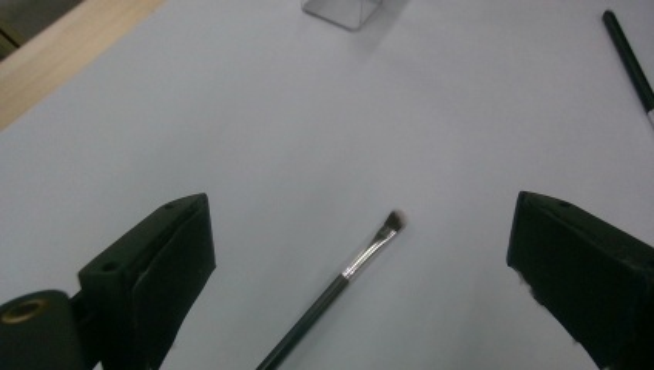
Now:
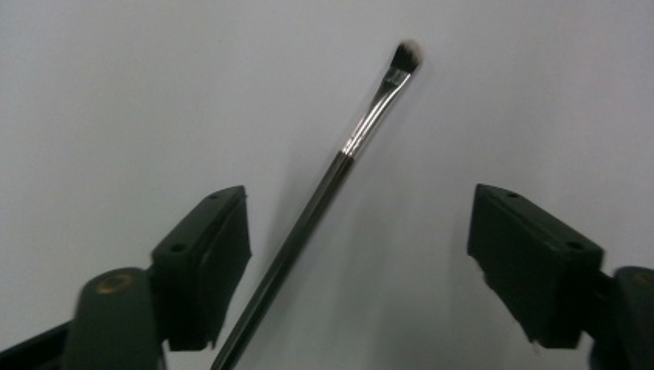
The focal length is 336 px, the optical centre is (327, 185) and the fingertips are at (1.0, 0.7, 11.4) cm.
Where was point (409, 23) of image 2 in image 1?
[399, 199]
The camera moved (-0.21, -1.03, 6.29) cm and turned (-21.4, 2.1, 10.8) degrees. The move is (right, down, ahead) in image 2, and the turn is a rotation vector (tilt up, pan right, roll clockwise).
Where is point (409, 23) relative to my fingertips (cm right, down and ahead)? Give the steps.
In image 1: (399, 199)
Lens distortion: small
With the camera's turn undone = (399, 199) rotated by (21.4, -2.1, -10.8) degrees = (379, 57)
Shift in y = 57 − 23 = 34 px
Pixels from centre = 57 − 185 = -128 px
Depth = (focal length × move down − pixels from centre × move ahead) / shift = (336 × (-1.03) − (-128) × 6.29) / 34 = (-346.08 − (-805.12)) / 34 = 459.04 / 34 = 13.5 cm
Right of the camera = (x − centre x) × depth / focal length = (409 − 327) × 13.5 / 336 = 3.3 cm
Down from the camera = (y − centre y) × depth / focal length = (23 − 185) × 13.5 / 336 = -6.5 cm
From the fingertips = (right, down, depth) − fingertips = (3.3, -6.5, 13.5) − (1.0, 0.7, 11.4) = (2.3, -7.2, 2.1) cm
Is that point where the fingertips would close? no
